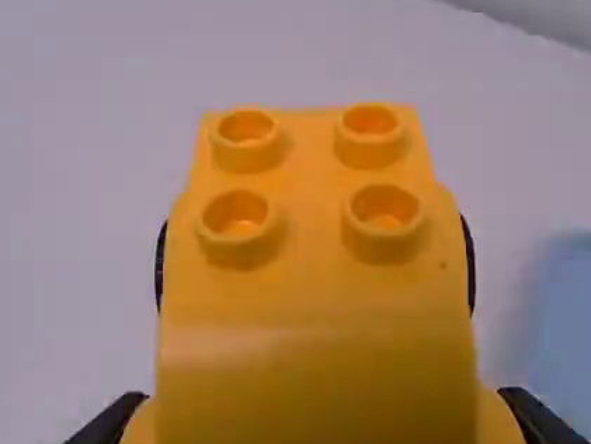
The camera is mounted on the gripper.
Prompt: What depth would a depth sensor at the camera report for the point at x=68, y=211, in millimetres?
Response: 298

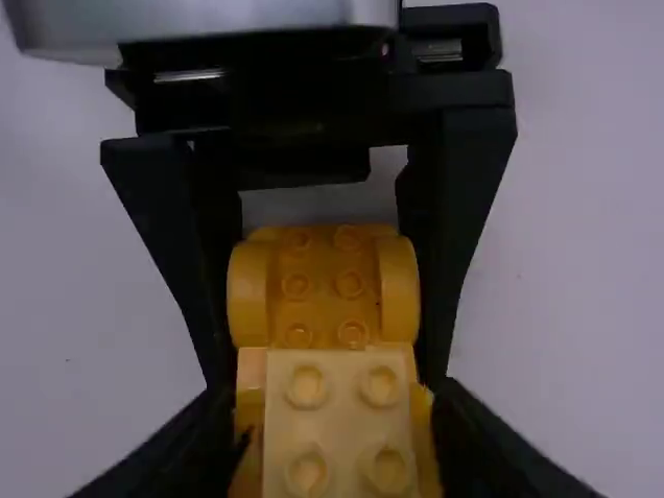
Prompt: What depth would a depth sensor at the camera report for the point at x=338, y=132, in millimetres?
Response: 102

